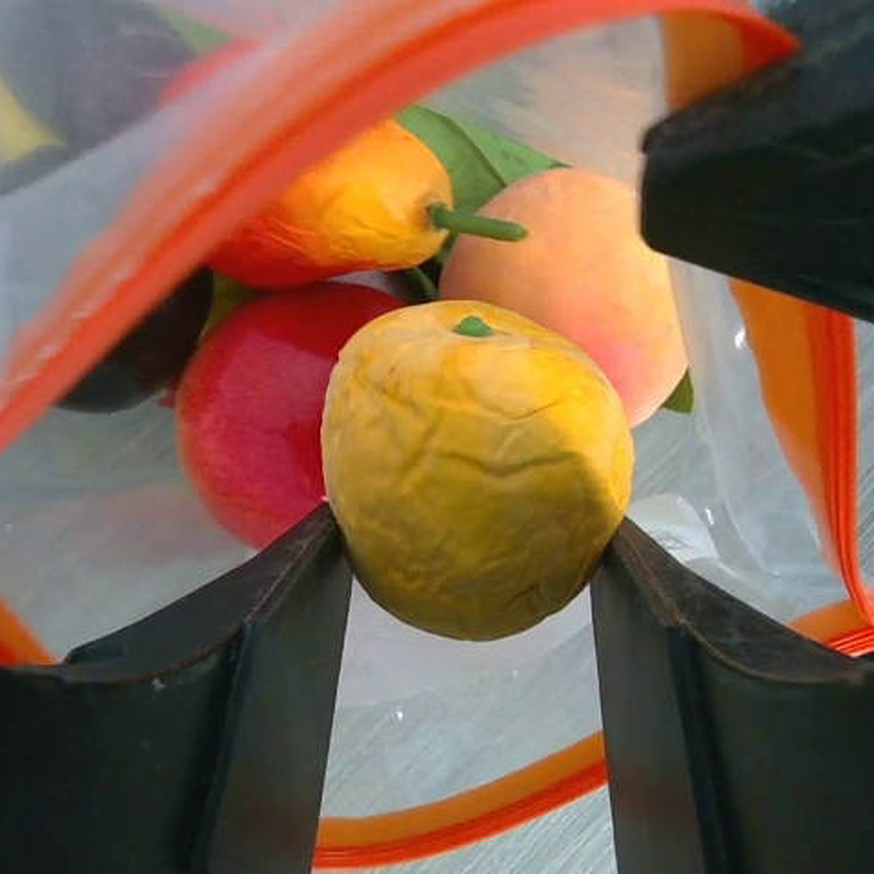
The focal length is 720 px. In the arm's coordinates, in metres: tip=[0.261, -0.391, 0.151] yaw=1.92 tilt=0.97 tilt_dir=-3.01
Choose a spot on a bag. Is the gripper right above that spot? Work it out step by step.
Bag: pixel (60, 510)
Going straight down, the gripper lands at: (465, 520)
Gap right in the image ≈ -0.103 m
Gap up in the image ≈ -0.004 m
Image right, in the arm's axes = (cos(yaw), sin(yaw)) = (cos(1.92), sin(1.92)) = (-0.342, 0.940)
Image up, in the arm's axes = (-sin(yaw), cos(yaw)) = (-0.940, -0.342)
Move = gap right × image right + gap up × image up = -0.103 × (-0.342, 0.940) + (-0.004) × (-0.940, -0.342) = (0.039, -0.095) m
New position = tip + move = (0.261, -0.391) + (0.039, -0.095) = (0.300, -0.486) m
Length of the move = √(0.039² + (-0.095)²) = 0.103 m
Lined up (within 0.02 m)? 0.103 ≥ 0.02, so no
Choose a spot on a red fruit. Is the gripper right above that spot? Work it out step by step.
Red fruit: pixel (250, 396)
Going straight down, the gripper lands at: (465, 520)
Gap right in the image ≈ -0.043 m
Gap up in the image ≈ 0.027 m
Image right, in the arm's axes = (cos(yaw), sin(yaw)) = (cos(1.92), sin(1.92)) = (-0.342, 0.940)
Image up, in the arm's axes = (-sin(yaw), cos(yaw)) = (-0.940, -0.342)
Move = gap right × image right + gap up × image up = -0.043 × (-0.342, 0.940) + 0.027 × (-0.940, -0.342) = (-0.011, -0.050) m
New position = tip + move = (0.261, -0.391) + (-0.011, -0.050) = (0.250, -0.441) m
Length of the move = √((-0.011)² + (-0.050)²) = 0.051 m
Lined up (within 0.02 m)? 0.051 ≥ 0.02, so no
